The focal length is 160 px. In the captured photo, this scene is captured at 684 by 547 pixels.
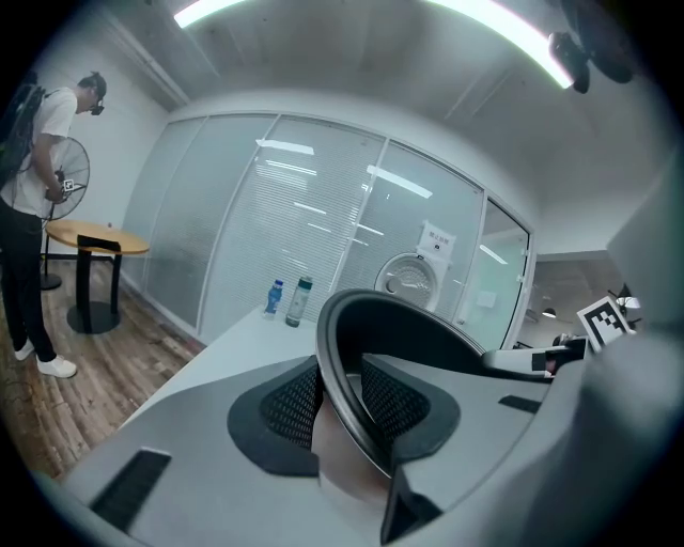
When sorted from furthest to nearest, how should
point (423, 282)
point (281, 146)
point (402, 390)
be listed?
point (281, 146) → point (423, 282) → point (402, 390)

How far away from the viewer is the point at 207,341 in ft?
4.01

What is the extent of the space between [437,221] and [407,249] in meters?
0.38

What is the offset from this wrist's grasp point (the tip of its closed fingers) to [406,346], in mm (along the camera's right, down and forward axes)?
(69, 30, 64)

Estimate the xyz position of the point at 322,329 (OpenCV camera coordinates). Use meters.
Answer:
(-0.013, 0.037, 0.107)

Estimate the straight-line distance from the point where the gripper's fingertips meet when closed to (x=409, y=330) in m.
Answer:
0.10

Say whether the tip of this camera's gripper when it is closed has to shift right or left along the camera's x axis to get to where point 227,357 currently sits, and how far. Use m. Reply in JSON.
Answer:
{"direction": "left", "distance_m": 0.329}

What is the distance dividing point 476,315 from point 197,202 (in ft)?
10.32

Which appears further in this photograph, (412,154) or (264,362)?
(412,154)

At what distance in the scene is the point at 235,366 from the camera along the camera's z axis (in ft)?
1.17

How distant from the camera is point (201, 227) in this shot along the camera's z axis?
1196 mm

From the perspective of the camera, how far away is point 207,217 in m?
1.20

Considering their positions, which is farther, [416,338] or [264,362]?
[264,362]

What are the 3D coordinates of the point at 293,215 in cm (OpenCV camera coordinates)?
(-37.5, -47.8, 120.6)

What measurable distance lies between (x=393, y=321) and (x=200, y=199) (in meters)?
1.92

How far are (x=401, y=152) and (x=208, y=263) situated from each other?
1.99m

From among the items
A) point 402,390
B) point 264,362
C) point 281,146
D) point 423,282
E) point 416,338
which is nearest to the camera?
point 402,390

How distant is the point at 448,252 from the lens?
1.22m

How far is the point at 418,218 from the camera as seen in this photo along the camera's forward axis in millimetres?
1217

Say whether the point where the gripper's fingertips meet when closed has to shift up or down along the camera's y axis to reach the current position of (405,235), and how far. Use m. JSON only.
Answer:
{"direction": "up", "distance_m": 0.374}

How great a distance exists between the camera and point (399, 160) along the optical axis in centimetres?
120.4

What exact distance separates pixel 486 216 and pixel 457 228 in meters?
0.49

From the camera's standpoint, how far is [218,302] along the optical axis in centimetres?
122.0

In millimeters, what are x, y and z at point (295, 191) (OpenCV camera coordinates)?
(-368, -684, 1203)

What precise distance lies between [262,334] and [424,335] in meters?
0.59

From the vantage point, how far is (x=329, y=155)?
47.28 inches

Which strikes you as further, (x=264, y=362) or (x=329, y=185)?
(x=329, y=185)
